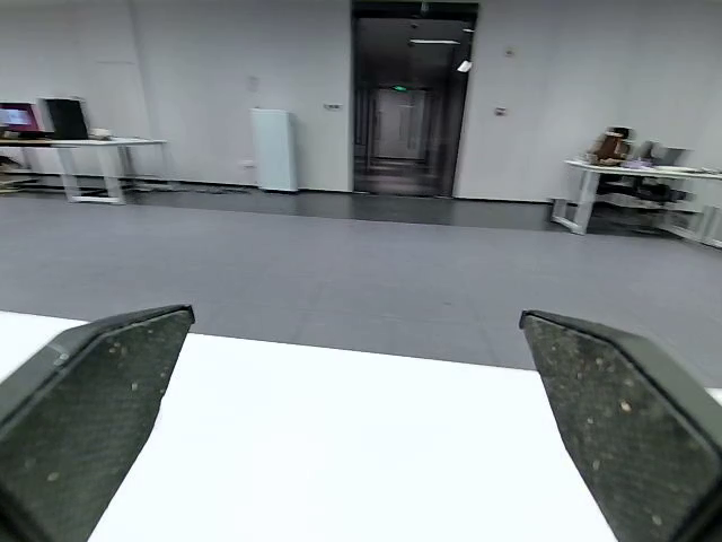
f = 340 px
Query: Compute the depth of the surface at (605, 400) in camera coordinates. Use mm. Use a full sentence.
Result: The surface at (605, 400) appears at a camera distance of 66 millimeters.
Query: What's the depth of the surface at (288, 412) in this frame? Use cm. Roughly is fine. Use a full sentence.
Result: The estimated depth of the surface at (288, 412) from the camera is 29 centimeters.
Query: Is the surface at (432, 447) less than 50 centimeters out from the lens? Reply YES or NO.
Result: YES
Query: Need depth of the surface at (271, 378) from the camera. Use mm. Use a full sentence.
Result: The distance from the camera to the surface at (271, 378) is 324 millimeters.
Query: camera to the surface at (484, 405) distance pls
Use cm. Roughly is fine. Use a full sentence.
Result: The surface at (484, 405) is at a depth of 31 centimeters.
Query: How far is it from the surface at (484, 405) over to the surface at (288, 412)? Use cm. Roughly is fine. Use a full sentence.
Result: The surface at (484, 405) and the surface at (288, 412) are 17 centimeters apart.
